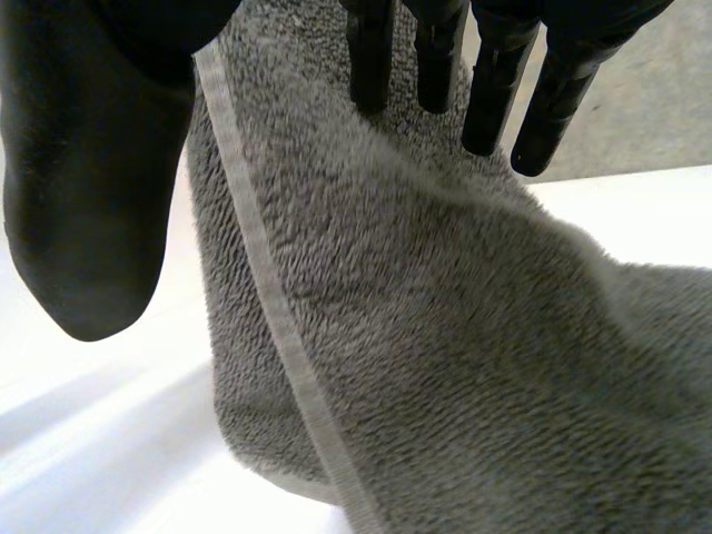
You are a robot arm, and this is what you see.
Based on this photo, what's the distance between point (611, 166) and point (596, 226)?
1. 53.5 centimetres
2. 6.8 centimetres
3. 26.8 centimetres
4. 13.5 centimetres
3
Which one is closer up, point (646, 69) or point (596, 226)?
1. point (596, 226)
2. point (646, 69)
1
Which would the camera see as farther away: point (611, 166) or point (711, 176)?
1. point (611, 166)
2. point (711, 176)
1
Camera distance of point (669, 22)?
1. 54.4 centimetres
2. 231.5 centimetres
3. 112.2 centimetres
1
distance from camera to point (701, 137)?
1. 111.8 centimetres
2. 56.3 centimetres
3. 14.3 centimetres
4. 28.3 centimetres
2
At what distance from the camera does point (629, 111) appear?
1. 15.8 centimetres
2. 8.1 centimetres
3. 60.4 centimetres
4. 30.8 centimetres
3
Distance, point (629, 111) to point (646, 69)?
1. 5.5 centimetres
2. 7.8 centimetres
3. 11.1 centimetres
1
